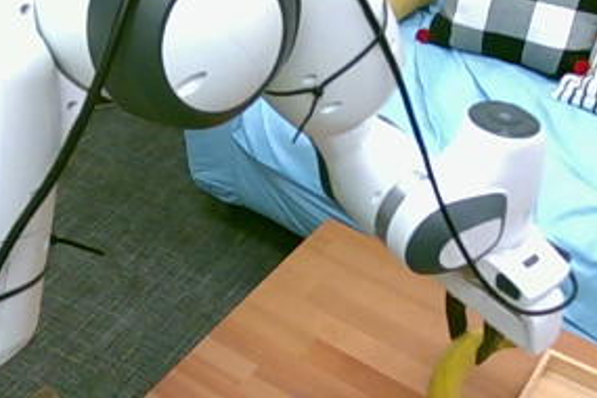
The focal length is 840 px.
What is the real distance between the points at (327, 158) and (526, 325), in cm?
28.3
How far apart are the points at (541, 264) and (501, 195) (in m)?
0.117
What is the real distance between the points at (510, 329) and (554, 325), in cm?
5.0
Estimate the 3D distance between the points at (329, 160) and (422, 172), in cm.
8.6
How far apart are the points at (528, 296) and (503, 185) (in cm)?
12.7
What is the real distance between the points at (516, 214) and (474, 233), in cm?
8.0
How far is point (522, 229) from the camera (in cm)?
84.0
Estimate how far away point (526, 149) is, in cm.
76.7
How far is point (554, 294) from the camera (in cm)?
86.5
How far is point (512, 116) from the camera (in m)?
0.778
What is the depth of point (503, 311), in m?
0.904
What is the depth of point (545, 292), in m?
0.848
